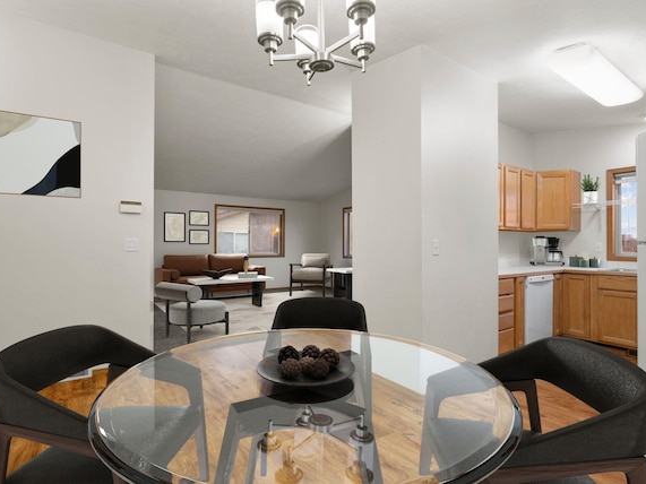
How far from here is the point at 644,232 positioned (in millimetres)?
1728

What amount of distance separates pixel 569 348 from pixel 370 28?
143 centimetres

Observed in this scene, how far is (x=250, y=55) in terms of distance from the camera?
343 cm

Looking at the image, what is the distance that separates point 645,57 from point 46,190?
476 cm

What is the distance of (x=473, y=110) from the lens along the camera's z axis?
140 inches

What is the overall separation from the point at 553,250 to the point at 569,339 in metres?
4.37

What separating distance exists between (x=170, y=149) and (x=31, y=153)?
10.4ft

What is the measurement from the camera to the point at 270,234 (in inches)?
378

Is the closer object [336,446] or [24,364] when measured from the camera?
[336,446]

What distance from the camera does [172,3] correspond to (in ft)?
8.53

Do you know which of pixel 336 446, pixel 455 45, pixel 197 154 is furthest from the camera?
pixel 197 154

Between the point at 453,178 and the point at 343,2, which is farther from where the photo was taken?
the point at 453,178

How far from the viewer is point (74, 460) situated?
114cm

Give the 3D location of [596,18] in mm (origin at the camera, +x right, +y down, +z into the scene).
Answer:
(1837, -1502, 2720)

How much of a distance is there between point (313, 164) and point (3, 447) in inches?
264

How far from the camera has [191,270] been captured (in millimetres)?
7666

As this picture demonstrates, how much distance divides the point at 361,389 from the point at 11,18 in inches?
137

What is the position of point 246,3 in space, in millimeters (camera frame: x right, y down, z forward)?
(-505, -1558, 2585)

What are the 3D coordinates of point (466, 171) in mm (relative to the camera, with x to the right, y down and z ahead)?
(1241, -612, 3473)

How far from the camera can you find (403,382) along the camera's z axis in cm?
126

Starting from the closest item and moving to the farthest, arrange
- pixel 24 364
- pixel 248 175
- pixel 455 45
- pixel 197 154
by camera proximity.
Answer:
pixel 24 364 < pixel 455 45 < pixel 197 154 < pixel 248 175

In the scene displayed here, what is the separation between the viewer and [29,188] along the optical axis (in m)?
2.84

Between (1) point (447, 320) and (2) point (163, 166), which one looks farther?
(2) point (163, 166)
